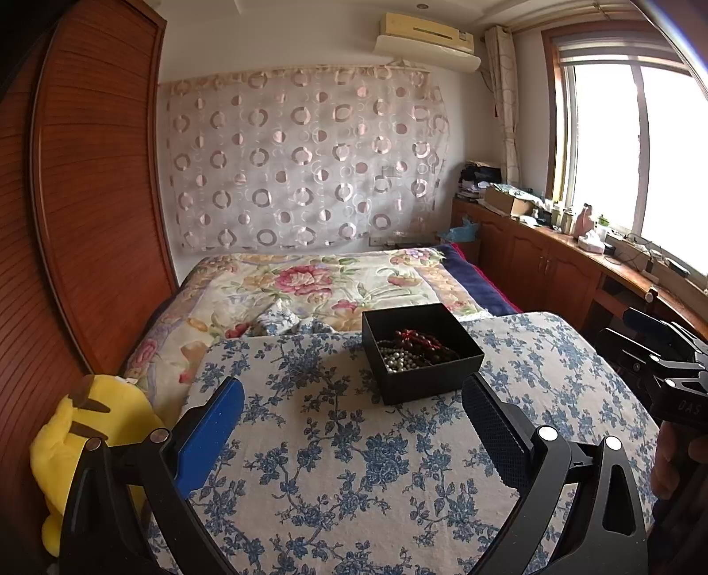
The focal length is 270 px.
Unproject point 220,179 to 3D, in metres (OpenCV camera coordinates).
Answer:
(-1.020, -0.930, 1.751)

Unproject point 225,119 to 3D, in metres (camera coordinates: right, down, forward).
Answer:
(-0.958, -1.351, 1.527)

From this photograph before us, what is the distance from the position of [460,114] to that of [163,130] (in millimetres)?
2441

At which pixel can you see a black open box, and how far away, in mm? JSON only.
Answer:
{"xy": [421, 352], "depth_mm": 359}

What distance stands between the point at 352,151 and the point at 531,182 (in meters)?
1.44

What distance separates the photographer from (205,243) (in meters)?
1.96

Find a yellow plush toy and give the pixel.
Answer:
(57, 456)

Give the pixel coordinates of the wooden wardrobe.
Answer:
[89,199]

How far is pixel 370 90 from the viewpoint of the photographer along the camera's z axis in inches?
63.65

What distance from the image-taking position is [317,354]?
0.39 m

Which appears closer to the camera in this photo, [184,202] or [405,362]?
[405,362]

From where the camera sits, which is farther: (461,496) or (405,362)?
(405,362)

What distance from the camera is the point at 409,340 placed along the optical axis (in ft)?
1.21

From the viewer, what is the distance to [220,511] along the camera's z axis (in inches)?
7.00

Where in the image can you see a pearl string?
(401, 359)

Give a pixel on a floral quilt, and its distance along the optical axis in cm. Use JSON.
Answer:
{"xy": [328, 283], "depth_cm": 121.1}

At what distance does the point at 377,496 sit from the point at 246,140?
7.074 ft

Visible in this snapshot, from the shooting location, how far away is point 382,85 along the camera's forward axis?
1603mm

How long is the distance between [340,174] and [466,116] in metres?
1.25

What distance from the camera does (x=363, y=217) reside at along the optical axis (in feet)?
7.01

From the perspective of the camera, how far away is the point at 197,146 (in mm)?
1572

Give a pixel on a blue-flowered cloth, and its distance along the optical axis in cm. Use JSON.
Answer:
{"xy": [354, 465], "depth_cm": 24.0}

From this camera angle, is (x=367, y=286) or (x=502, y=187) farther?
(x=502, y=187)
